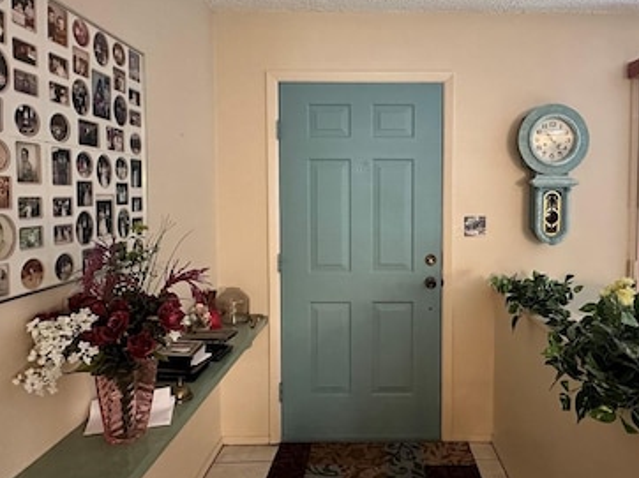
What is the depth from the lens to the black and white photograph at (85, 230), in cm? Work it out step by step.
Edge pixels: (83, 210), (83, 245)
Actual size across the view ≈ 10.1 cm
Size in the image = 245 - 210 = 35 px
Focal length ≈ 440 px
Distance = focal length * actual size / size in the image = 440 * 10.1 / 35 = 127.0 cm
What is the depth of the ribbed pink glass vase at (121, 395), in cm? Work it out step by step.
Edge pixels: (140, 361), (140, 435)
Actual size across the view ≈ 19.6 cm
Size in the image = 435 - 361 = 74 px
Distance = focal length * actual size / size in the image = 440 * 19.6 / 74 = 116.5 cm
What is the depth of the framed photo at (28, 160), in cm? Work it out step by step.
Edge pixels: (28, 142), (28, 183)
Actual size across the view ≈ 9.8 cm
Size in the image = 183 - 142 = 41 px
Distance = focal length * actual size / size in the image = 440 * 9.8 / 41 = 105.2 cm
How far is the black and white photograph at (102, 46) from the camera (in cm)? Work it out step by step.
Edge pixels: (100, 31), (102, 65)
Actual size across the view ≈ 10.6 cm
Size in the image = sqrt((102 - 100)^2 + (65 - 31)^2) = 34 px
Distance = focal length * actual size / size in the image = 440 * 10.6 / 34 = 137.2 cm
